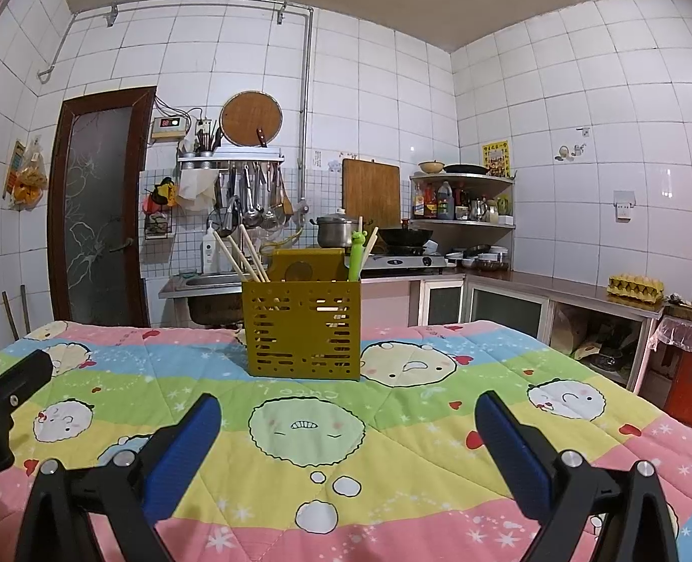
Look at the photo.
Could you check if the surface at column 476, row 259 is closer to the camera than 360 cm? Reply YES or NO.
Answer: YES
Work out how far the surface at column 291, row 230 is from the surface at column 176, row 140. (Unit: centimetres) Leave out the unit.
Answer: 88.2
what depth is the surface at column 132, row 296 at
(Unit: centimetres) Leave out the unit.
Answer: 144.3
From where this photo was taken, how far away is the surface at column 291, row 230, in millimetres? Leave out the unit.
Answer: 1780
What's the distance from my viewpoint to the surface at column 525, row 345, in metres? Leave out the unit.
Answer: 0.433
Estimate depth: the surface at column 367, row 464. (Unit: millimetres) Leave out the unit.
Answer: 223
